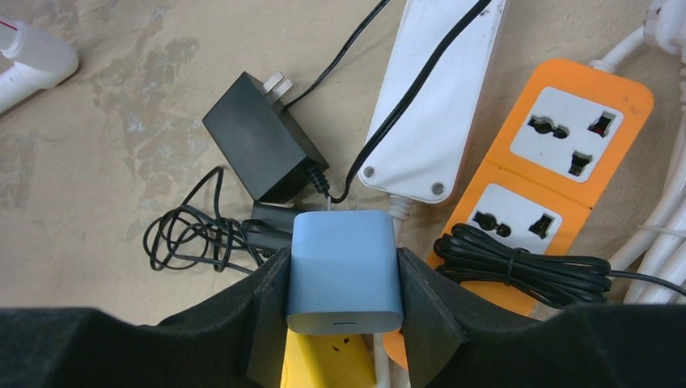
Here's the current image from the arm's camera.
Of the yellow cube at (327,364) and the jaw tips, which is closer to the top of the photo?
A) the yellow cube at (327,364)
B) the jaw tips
B) the jaw tips

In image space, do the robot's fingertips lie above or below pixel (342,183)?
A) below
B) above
A) below

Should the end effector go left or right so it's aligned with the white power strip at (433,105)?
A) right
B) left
A) right

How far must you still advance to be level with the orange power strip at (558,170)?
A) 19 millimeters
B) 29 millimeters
B) 29 millimeters

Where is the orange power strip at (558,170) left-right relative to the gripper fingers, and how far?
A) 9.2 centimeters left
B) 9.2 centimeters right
B) 9.2 centimeters right

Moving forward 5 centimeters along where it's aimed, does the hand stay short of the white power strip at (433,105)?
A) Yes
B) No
A) Yes

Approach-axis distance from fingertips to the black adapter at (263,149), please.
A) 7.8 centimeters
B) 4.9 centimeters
A) 7.8 centimeters

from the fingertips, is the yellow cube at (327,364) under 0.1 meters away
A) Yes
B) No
A) Yes

